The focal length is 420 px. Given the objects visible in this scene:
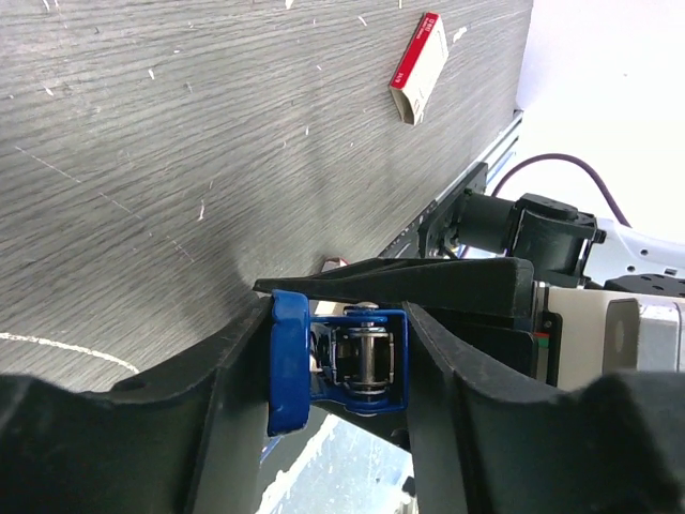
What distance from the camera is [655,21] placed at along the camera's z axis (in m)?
0.54

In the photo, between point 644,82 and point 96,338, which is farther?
point 644,82

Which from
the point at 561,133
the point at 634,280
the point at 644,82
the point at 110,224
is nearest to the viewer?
the point at 110,224

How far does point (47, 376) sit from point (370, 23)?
0.791ft

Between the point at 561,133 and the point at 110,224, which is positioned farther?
the point at 561,133

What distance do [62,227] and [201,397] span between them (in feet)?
0.33

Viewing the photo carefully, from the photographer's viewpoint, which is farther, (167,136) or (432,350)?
(167,136)

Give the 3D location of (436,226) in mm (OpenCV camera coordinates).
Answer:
(97, -33, 437)

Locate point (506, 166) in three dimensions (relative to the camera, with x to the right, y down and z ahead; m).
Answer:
(0.273, -0.153, 0.695)

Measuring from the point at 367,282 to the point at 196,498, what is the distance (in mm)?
121

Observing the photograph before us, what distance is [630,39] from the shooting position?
0.56 metres

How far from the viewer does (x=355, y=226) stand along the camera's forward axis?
1.003ft

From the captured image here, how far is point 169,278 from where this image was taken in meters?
0.18

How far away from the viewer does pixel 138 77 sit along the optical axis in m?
0.14

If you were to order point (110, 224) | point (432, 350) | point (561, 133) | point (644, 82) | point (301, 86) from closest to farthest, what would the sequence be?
point (432, 350) < point (110, 224) < point (301, 86) < point (644, 82) < point (561, 133)

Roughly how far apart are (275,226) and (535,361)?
141mm

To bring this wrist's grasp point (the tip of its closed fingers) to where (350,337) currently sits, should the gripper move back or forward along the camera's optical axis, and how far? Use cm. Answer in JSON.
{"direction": "back", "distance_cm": 3.5}

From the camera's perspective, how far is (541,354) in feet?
0.54

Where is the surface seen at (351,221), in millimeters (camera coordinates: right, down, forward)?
(6, -27, 298)

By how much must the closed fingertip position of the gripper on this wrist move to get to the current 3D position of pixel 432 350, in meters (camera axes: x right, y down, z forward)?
(0.023, 0.004, -0.054)

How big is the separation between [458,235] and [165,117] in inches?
15.12

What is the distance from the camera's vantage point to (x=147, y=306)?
17.1 centimetres

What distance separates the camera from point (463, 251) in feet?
1.68

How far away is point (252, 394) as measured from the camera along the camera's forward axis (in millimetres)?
106

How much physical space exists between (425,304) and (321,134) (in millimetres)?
119

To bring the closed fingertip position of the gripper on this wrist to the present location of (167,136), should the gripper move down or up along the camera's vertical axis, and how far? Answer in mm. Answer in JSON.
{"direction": "up", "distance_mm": 63}

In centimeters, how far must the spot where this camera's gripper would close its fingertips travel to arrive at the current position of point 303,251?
11.2
